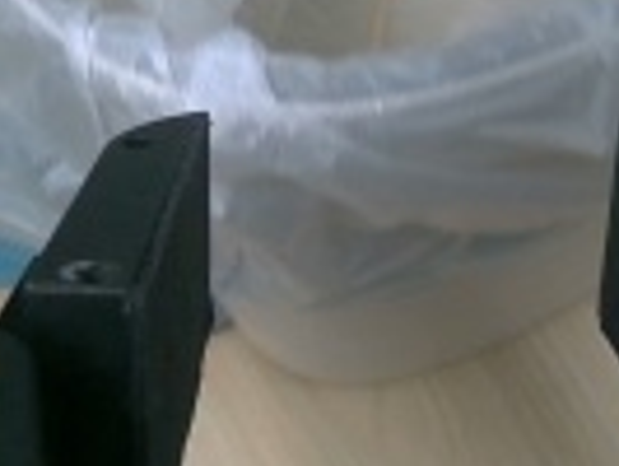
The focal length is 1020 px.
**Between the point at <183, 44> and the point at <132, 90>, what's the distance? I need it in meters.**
Just about 0.010 m.

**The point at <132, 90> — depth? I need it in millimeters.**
142 mm or so.

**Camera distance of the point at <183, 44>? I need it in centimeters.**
Depth: 14.2 cm.

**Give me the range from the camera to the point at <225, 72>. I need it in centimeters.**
Estimated at 13.9 cm.

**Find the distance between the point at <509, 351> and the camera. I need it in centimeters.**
Somewhere near 36.9 cm.

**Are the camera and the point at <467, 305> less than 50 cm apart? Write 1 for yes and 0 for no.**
1

